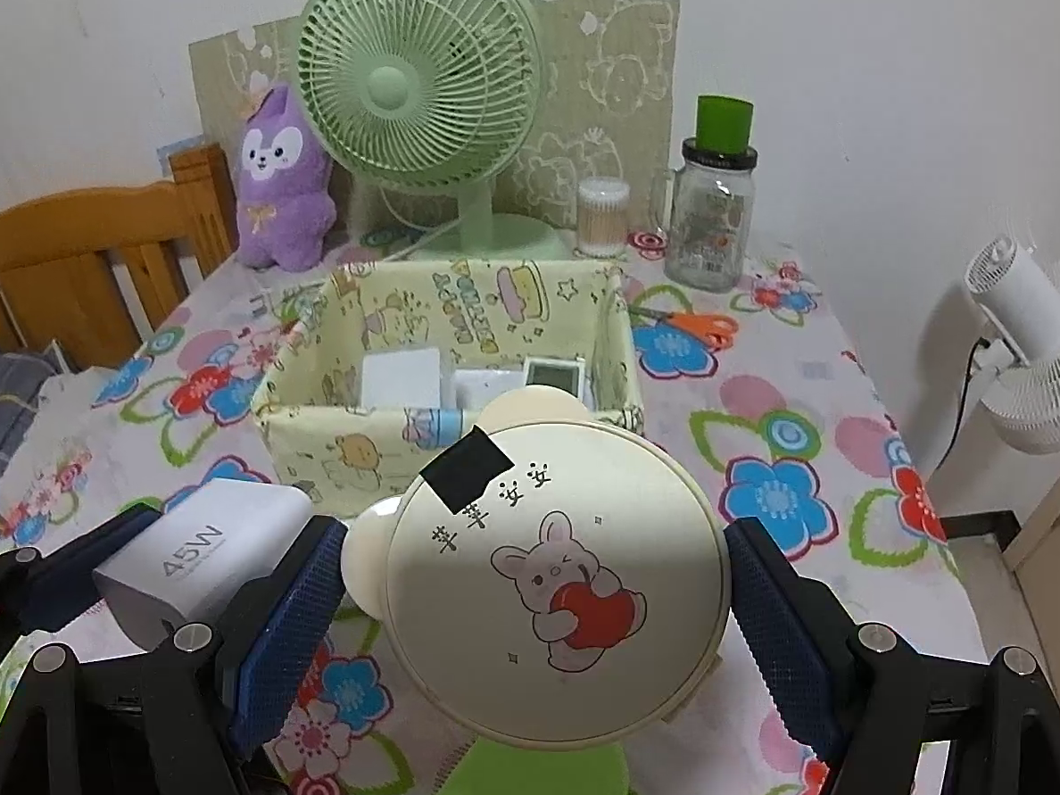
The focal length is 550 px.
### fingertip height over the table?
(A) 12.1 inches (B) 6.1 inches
B

